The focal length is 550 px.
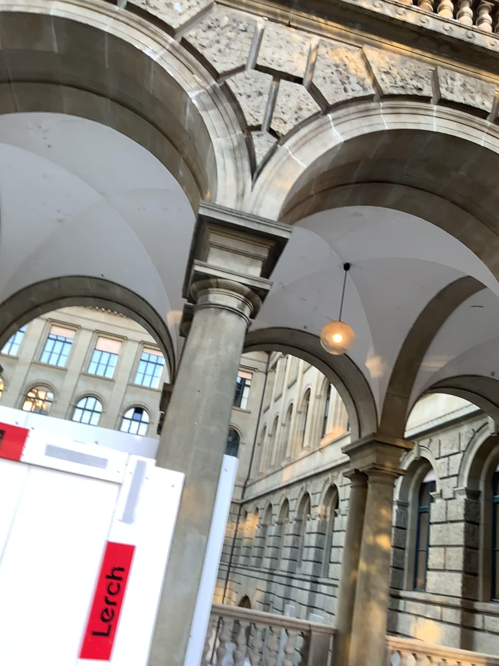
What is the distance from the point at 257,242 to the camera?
355 centimetres

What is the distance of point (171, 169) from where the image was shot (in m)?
4.80

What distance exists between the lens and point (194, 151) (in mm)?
4457

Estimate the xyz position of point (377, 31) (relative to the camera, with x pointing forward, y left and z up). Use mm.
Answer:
(4504, -1043, 2396)

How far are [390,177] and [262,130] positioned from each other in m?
1.44

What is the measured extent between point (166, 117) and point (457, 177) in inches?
96.5

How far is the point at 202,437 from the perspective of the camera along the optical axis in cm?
311

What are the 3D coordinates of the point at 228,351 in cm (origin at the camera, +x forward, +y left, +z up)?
(326, 12, -15)

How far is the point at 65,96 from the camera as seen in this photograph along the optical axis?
15.5ft

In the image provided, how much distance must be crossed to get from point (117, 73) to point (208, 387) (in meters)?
2.72

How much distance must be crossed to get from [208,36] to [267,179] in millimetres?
1246

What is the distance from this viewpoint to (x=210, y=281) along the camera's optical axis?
11.3 ft

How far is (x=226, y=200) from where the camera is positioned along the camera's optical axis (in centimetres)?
367

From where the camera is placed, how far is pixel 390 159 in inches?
180

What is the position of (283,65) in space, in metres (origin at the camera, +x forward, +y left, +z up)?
(4.13, -0.26, 1.95)

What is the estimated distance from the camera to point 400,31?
4.53m

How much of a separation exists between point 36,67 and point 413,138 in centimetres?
305
